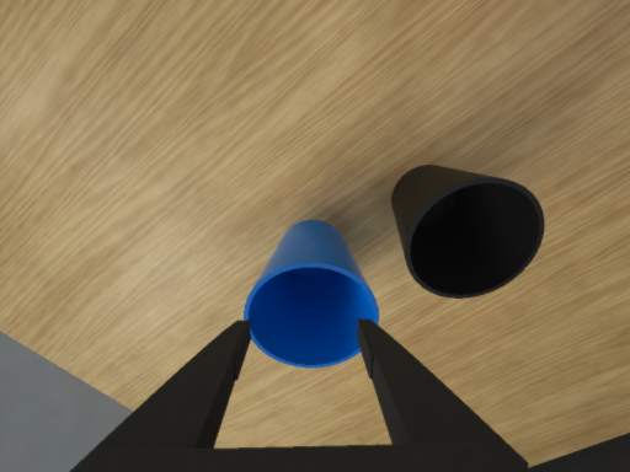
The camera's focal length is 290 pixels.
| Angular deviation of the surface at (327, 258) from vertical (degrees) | 7 |
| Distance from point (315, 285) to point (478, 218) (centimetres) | 14 |
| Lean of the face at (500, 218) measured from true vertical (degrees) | 8 |
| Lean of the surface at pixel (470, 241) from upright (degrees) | 8 |
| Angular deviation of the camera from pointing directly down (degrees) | 26 |
